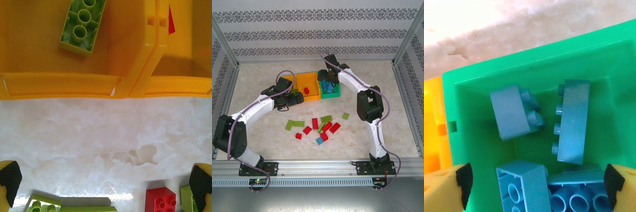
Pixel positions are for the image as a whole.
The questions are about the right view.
Find the distance between the spot at pixel (439, 63) and the camera.
A) 8.4 inches B) 3.8 inches
A

Depth estimate for the spot at pixel (471, 11), please.
A) 2.4 inches B) 1.3 inches C) 8.1 inches D) 4.4 inches
C

Depth estimate for the spot at pixel (543, 147), please.
A) 13.1 inches B) 6.6 inches C) 26.1 inches
B

How far is the spot at pixel (537, 13) located from the spot at pixel (500, 115)?
A) 4.7 inches B) 3.0 inches
A

The spot at pixel (500, 115): more than 7 inches from the lens or not?
A) Yes B) No
B

What is the depth value of the spot at pixel (500, 148)?
A) 3.3 inches B) 6.1 inches
B

Estimate the camera's range to the spot at pixel (549, 153).
A) 6.5 inches B) 3.3 inches C) 12.9 inches
A

Determine whether the spot at pixel (537, 13) is located at a distance greater than 5 inches from the camera.
A) No B) Yes
B

